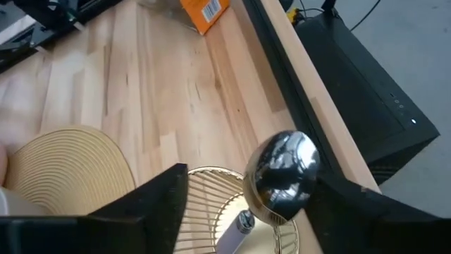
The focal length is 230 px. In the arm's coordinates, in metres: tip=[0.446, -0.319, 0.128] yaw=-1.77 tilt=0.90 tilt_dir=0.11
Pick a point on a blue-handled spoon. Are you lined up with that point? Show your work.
Blue-handled spoon: pixel (282, 172)
Where the gripper would land if it went straight down: (282, 207)
Error right in the picture ≈ 0.018 m
Error up in the picture ≈ -0.010 m, ignoring height (the point only appears above the landing spot because of the viewpoint)
Picture right, in the arm's axes = (cos(yaw), sin(yaw)) = (cos(-1.77), sin(-1.77)) = (-0.198, -0.980)
Picture up, in the arm's axes = (-sin(yaw), cos(yaw)) = (0.980, -0.198)
Move = error right × picture right + error up × picture up = 0.018 × (-0.198, -0.980) + (-0.010) × (0.980, -0.198) = (-0.013, -0.016) m
Target = tip + move = (0.446, -0.319) + (-0.013, -0.016) = (0.433, -0.335) m
Length of the move = √((-0.013)² + (-0.016)²) = 0.021 m
Lined up (within 0.02 m)? 0.021 ≥ 0.02, so no
